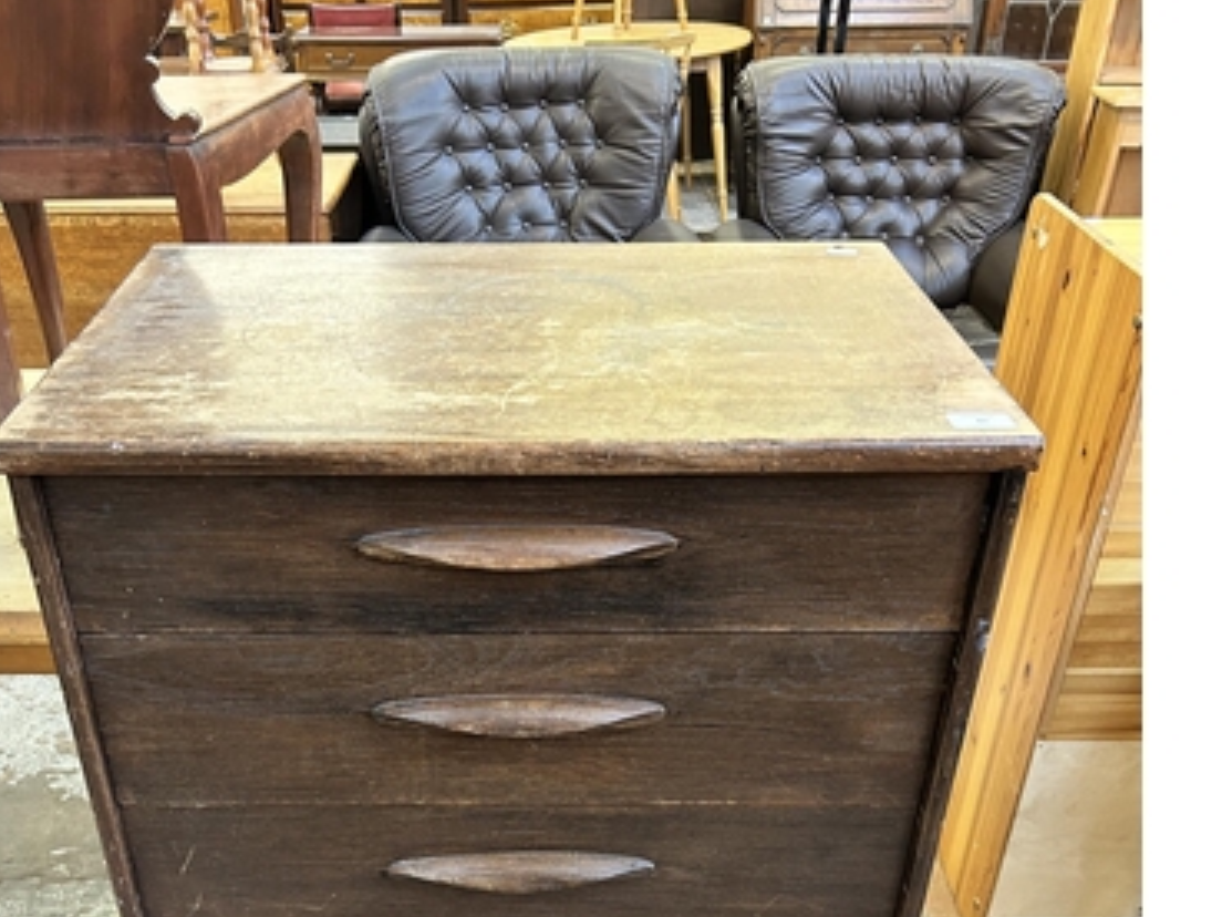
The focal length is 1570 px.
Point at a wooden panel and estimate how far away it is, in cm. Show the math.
Location: (526, 373)
Endpoints: (8, 423), (984, 373)
Span in pixels = √((984 − 8)² + (423 − 373)²) = 977 px
Real span ≈ 64.1 cm
Depth = focal length × real span ÷ span in pixels = 1570 × 64.1 ÷ 977 = 103.0 cm
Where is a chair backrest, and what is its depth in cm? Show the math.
Location: (894, 154)
Endpoints: (732, 141), (1044, 161)
Span in pixels = √((1044 − 732)² + (161 − 141)²) = 313 px
Real span ≈ 62.7 cm
Depth = focal length × real span ÷ span in pixels = 1570 × 62.7 ÷ 313 = 314.5 cm
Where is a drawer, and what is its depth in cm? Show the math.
Location: (516, 556)
Endpoints: (64, 556), (974, 549)
Span in pixels = √((974 − 64)² + (556 − 549)²) = 910 px
Real span ≈ 56.3 cm
Depth = focal length × real span ÷ span in pixels = 1570 × 56.3 ÷ 910 = 97.1 cm
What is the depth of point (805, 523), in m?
0.966
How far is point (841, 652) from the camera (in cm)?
101.4
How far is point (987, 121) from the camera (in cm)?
312.5
